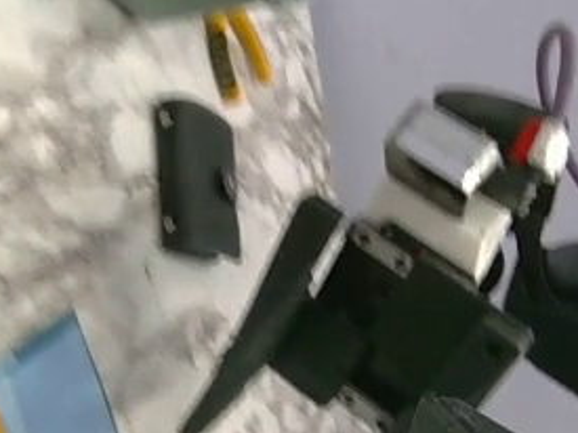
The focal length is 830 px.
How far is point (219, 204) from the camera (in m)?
0.576
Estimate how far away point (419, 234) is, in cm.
36.9
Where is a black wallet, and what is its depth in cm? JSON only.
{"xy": [198, 175], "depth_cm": 56.0}
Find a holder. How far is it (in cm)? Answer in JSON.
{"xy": [55, 427], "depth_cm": 43.1}
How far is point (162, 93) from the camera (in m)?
0.574
